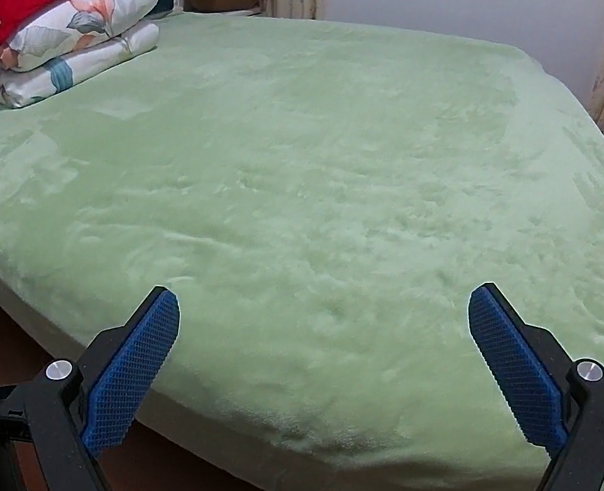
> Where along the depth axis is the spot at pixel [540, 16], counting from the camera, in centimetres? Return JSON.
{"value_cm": 164.8}
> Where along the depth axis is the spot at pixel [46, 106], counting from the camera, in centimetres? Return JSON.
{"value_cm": 83.2}
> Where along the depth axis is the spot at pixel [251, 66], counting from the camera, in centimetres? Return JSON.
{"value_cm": 99.6}
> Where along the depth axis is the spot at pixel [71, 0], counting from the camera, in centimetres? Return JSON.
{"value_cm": 85.6}
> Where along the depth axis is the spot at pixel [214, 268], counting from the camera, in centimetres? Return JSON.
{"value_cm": 38.9}
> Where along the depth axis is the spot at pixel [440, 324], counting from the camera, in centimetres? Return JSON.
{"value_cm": 32.7}
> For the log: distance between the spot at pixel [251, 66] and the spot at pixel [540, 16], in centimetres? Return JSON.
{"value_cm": 185.8}
